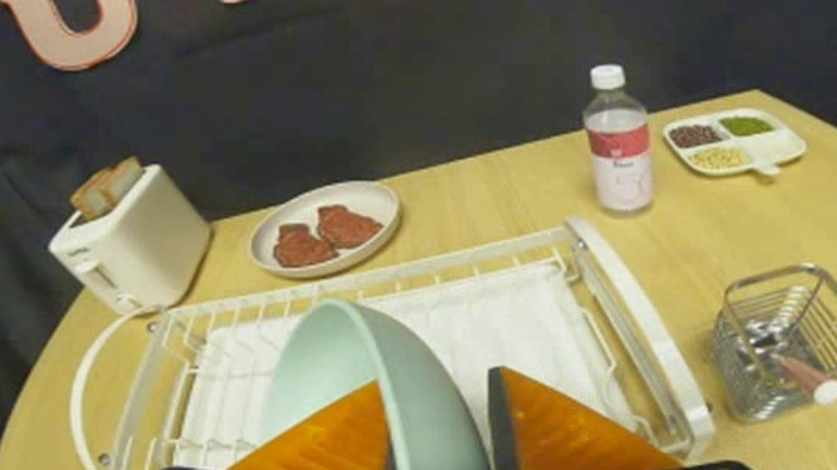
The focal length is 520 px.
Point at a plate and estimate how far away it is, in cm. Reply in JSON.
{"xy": [365, 198], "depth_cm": 66.8}
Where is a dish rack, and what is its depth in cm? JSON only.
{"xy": [532, 304], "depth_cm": 44.9}
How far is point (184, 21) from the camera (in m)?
0.636
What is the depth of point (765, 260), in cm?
37.9
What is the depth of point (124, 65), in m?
0.675
